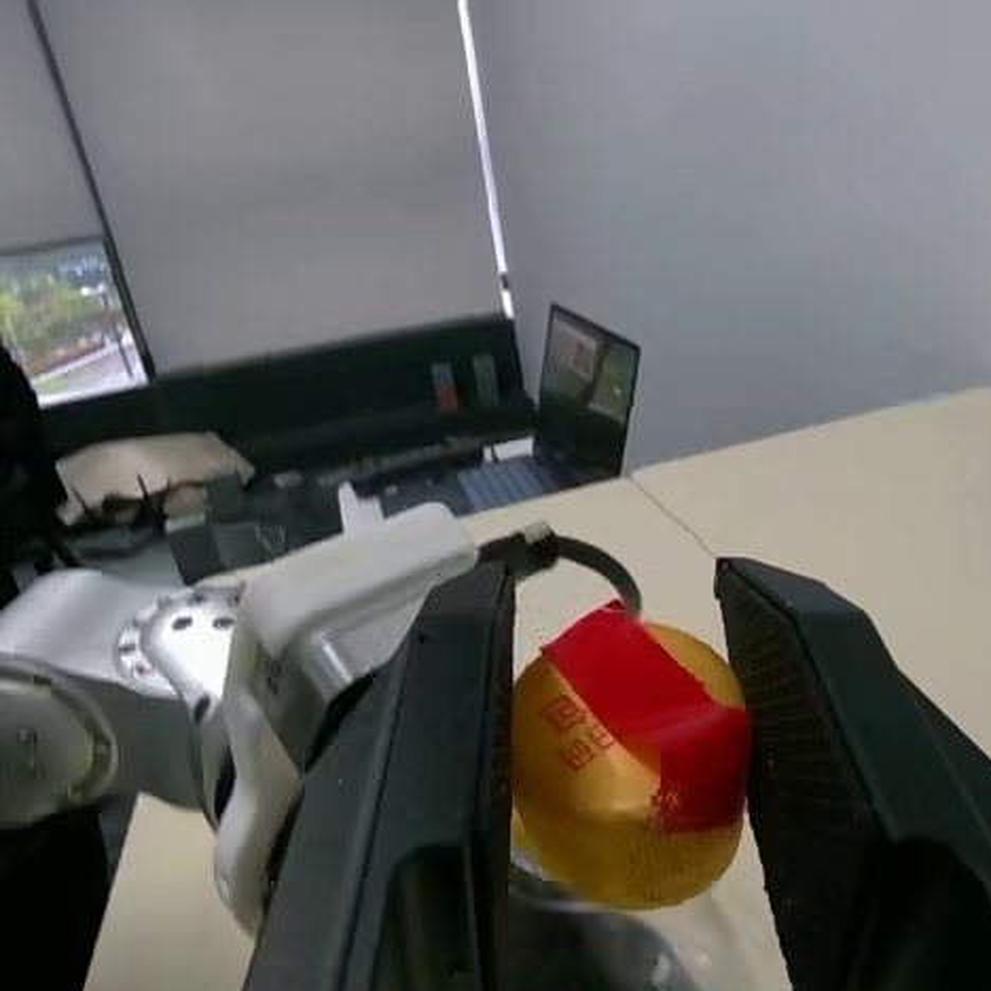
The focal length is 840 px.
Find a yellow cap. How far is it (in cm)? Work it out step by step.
Pixel: (625, 752)
Opposite edges: (631, 615), (631, 909)
Span in the image = 909 - 615 = 294 px
Real span: about 3.1 cm
Depth = focal length * real span / span in the image = 840 * 3.1 / 294 = 8.9 cm
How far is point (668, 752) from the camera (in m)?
0.081
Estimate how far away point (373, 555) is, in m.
0.158
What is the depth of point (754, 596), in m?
0.089
